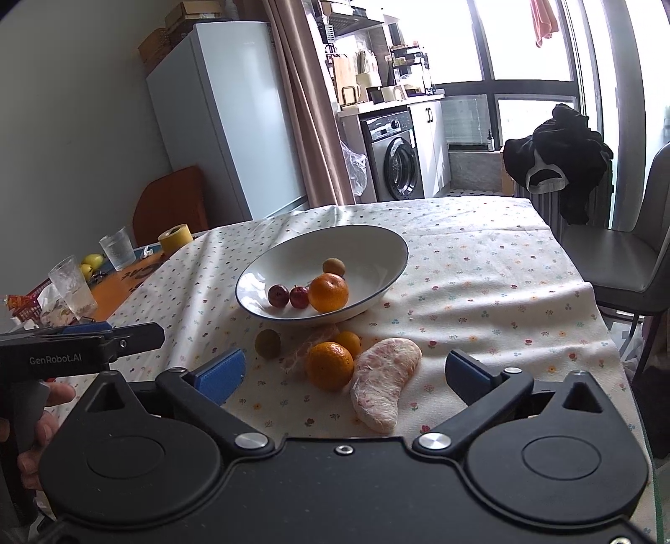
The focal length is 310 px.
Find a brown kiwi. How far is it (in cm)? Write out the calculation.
Location: (268, 344)
Edges: (254, 344), (280, 344)
Span in pixels = 280 - 254 = 26 px
True span: about 2.6 cm
Distance from the camera = focal length * true span / span in pixels = 310 * 2.6 / 26 = 31.0 cm
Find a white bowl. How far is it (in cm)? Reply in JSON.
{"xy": [389, 246], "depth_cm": 38.4}
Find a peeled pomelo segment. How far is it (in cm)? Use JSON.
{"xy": [382, 383], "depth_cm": 23.1}
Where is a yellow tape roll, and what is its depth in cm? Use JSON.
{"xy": [174, 238], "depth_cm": 64.2}
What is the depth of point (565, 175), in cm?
89.1
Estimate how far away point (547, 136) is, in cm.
90.5
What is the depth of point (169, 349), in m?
0.343
